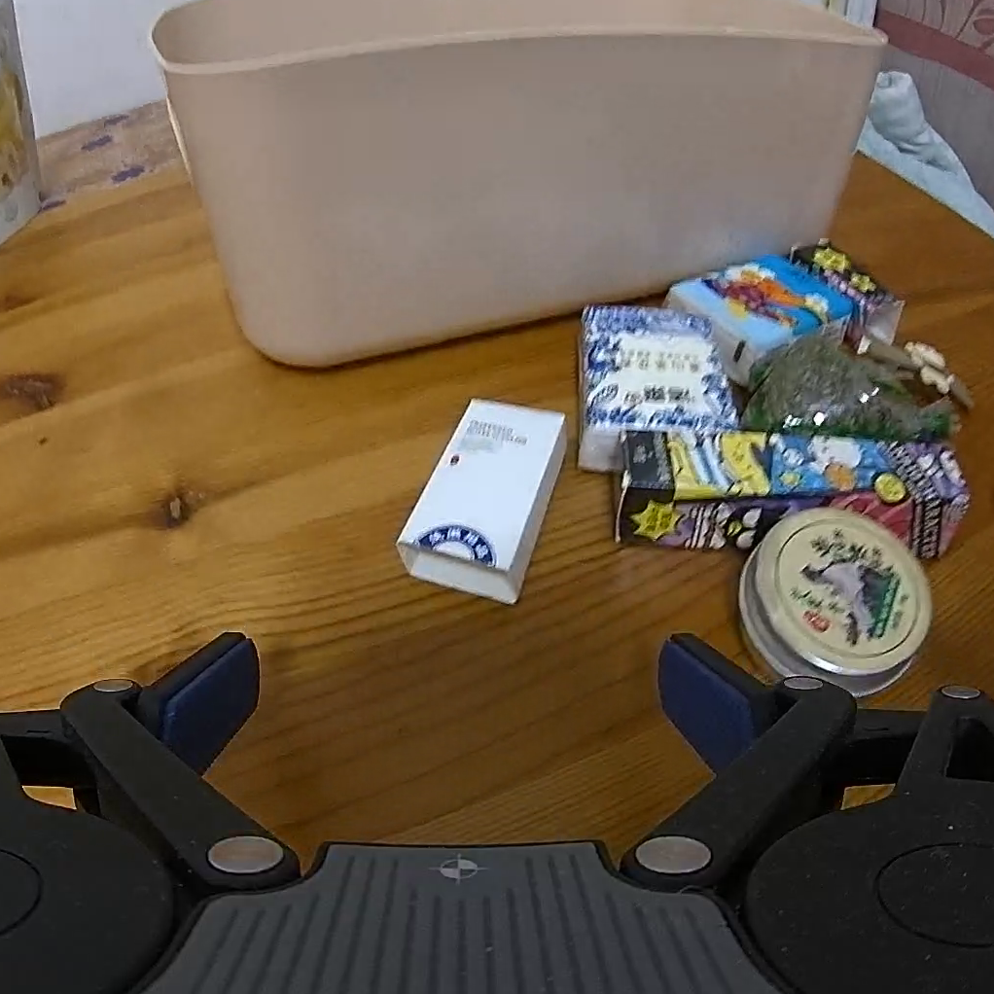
Question: Quick one: the white box at 470,533 wider than 2 centimetres?
1. Yes
2. No
Answer: 1.

Question: How should the beige bin at 415,156 be displaced, using the camera's left/right, up/down and forward/back directions, so that it sits where the white box at 470,533 is?
1. 2 centimetres to the right; 11 centimetres down; 1 centimetre back
2. 2 centimetres to the right; 11 centimetres up; 1 centimetre back
Answer: 1.

